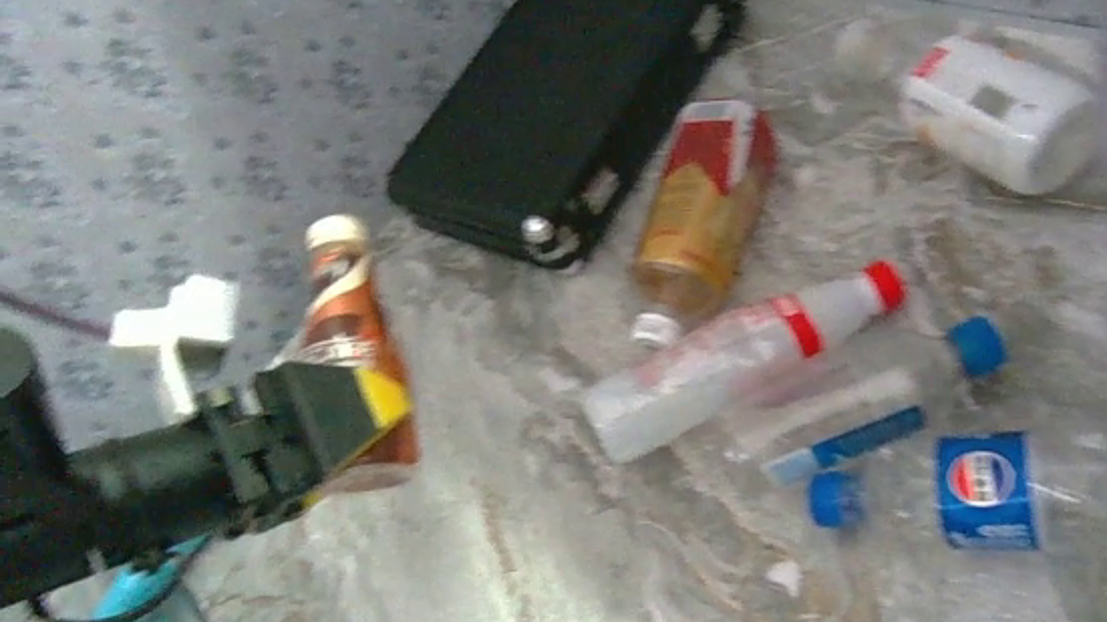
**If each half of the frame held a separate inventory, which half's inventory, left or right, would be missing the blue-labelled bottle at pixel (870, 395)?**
Left.

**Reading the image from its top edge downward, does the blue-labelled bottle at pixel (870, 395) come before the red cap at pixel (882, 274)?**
No.

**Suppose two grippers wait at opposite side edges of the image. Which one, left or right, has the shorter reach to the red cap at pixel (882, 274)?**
Right.

